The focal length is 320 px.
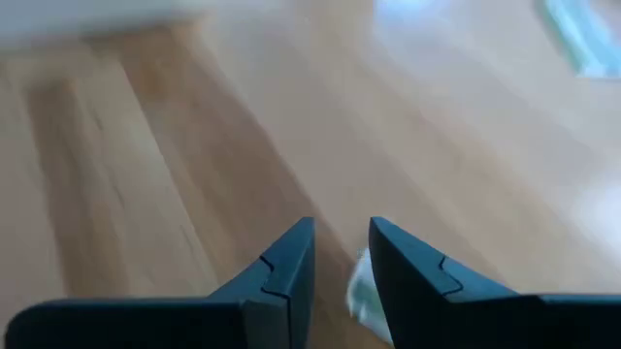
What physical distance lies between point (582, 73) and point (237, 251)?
0.22m

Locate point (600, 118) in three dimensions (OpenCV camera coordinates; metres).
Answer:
(0.150, -0.030, 0.165)

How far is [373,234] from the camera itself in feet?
0.32

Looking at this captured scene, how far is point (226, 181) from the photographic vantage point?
0.13 meters

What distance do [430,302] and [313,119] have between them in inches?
4.19

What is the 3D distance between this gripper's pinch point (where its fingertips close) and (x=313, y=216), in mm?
19

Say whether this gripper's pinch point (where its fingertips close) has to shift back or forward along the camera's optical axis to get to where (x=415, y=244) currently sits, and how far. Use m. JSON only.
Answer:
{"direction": "back", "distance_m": 0.027}

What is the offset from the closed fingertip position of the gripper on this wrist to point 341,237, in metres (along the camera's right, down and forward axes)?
(-0.001, 0.005, 0.012)

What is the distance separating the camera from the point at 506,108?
164 millimetres

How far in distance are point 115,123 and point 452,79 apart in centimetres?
17.3

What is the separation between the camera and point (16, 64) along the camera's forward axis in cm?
15.7

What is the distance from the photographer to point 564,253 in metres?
0.12

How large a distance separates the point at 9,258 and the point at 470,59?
23.3cm

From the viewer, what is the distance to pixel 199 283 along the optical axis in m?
0.11

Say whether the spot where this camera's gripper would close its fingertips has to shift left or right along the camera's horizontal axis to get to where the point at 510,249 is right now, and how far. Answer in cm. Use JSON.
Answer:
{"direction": "right", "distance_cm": 6.6}

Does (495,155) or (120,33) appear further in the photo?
(120,33)

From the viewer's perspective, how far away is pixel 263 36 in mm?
182

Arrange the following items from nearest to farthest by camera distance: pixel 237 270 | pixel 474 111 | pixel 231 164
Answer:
pixel 237 270 → pixel 231 164 → pixel 474 111

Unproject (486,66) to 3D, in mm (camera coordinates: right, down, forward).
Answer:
(99, -64, 181)

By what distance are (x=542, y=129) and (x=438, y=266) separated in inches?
5.24

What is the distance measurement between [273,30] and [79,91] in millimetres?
106

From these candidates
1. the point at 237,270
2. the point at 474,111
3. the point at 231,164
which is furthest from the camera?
the point at 474,111

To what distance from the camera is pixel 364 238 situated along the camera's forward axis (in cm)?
12.1

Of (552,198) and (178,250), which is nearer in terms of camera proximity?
(178,250)

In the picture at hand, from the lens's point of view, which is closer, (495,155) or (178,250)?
(178,250)

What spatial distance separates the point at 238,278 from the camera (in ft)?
0.21

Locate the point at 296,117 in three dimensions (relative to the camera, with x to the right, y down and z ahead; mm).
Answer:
(-10, -28, 151)
